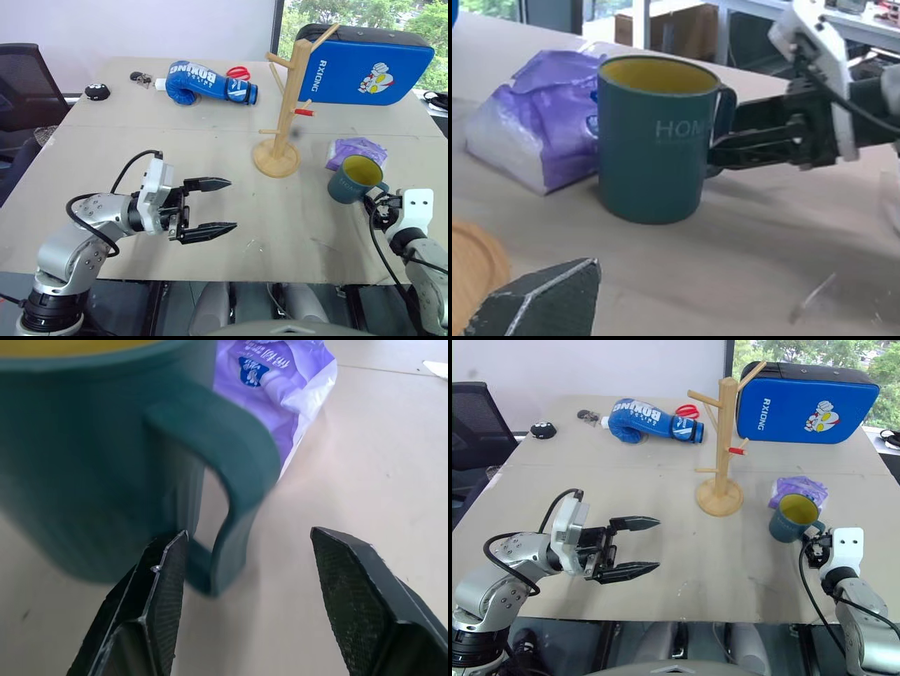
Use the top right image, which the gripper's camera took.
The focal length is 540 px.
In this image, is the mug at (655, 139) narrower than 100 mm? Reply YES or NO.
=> YES.
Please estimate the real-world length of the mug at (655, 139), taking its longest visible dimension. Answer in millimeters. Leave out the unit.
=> 114
